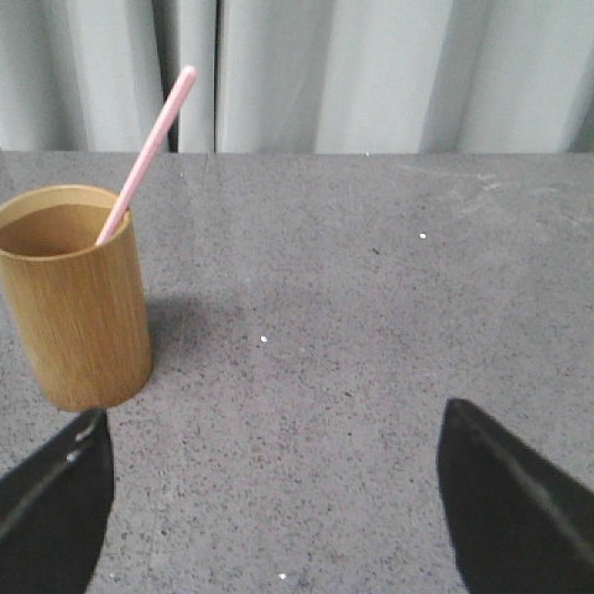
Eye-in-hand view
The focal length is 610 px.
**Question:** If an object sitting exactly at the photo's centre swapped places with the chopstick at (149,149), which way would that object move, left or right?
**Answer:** left

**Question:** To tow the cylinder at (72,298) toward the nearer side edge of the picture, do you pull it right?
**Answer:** no

